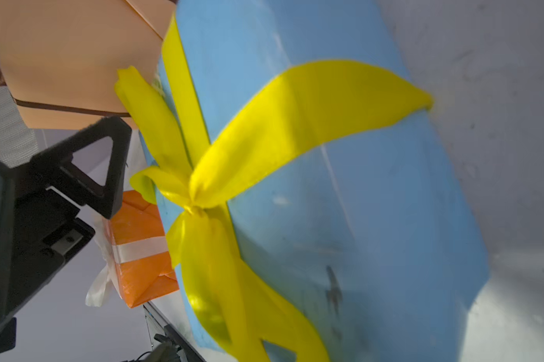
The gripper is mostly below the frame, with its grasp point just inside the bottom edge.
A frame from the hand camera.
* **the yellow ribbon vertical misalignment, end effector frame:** Up 3.2in.
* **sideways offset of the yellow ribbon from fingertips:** Right 0.5in.
